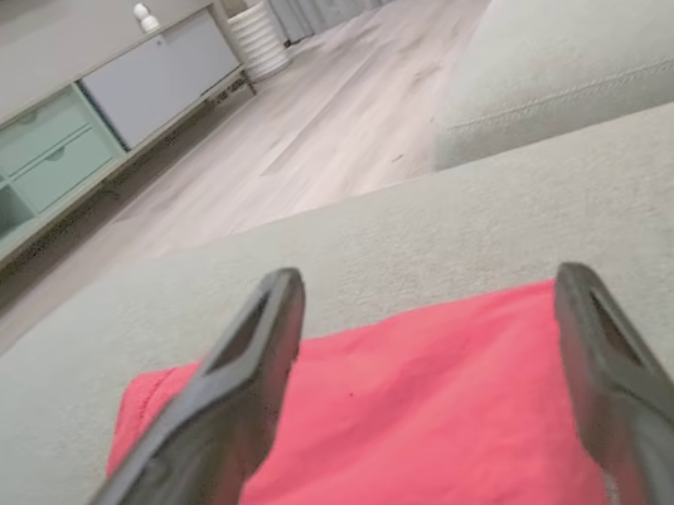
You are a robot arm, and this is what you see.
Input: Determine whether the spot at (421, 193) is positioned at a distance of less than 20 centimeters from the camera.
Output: No
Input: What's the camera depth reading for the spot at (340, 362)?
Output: Somewhere near 25.7 centimeters.
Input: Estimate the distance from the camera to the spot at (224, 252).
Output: The spot at (224, 252) sits about 53.5 centimeters away.
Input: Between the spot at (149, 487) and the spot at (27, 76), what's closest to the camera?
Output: The spot at (149, 487) sits closer.
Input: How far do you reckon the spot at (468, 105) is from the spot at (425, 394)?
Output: 49.2 centimeters
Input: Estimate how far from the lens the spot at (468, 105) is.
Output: 65.0 centimeters.
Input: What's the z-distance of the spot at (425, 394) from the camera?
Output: Looks like 21.8 centimeters.
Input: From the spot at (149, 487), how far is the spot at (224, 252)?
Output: My estimate is 47.1 centimeters.
